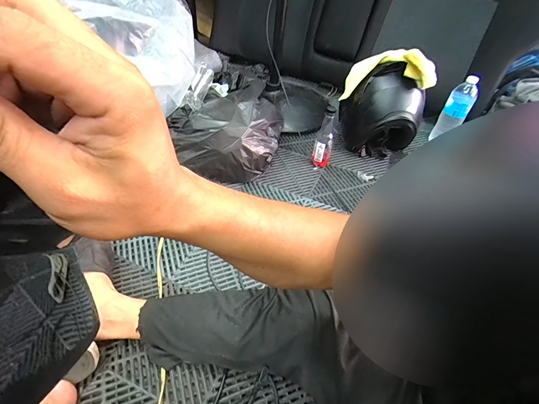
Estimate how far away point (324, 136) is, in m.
0.926
